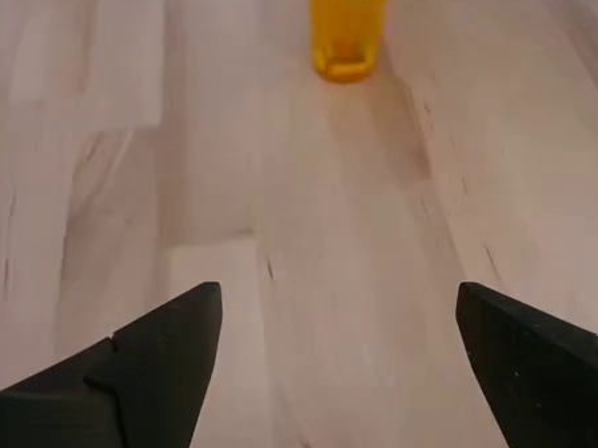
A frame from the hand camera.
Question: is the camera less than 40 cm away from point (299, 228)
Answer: Yes.

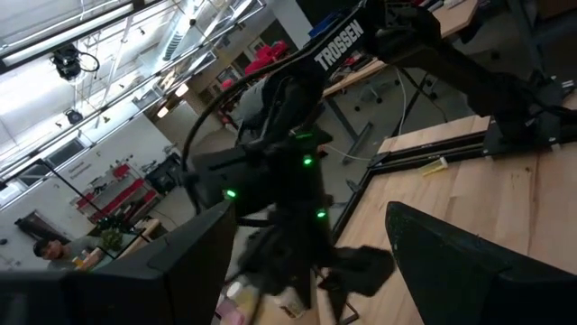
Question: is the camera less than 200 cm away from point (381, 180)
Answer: Yes.

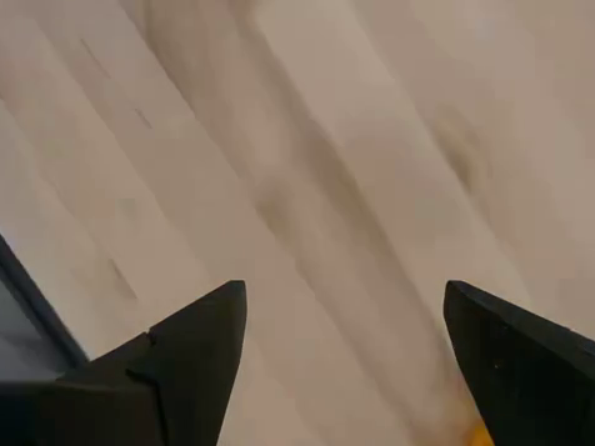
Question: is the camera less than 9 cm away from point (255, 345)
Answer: No.

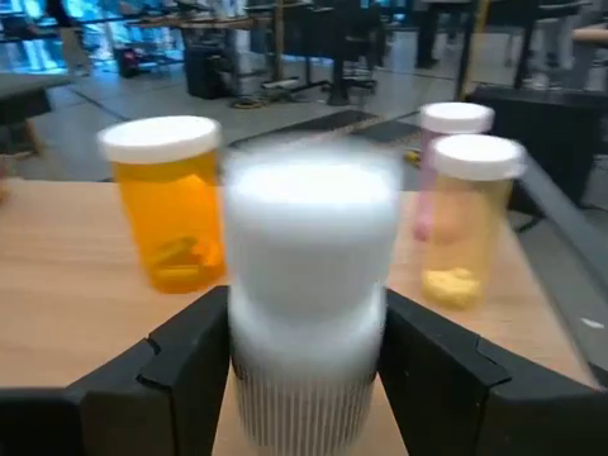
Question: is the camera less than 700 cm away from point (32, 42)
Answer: Yes.

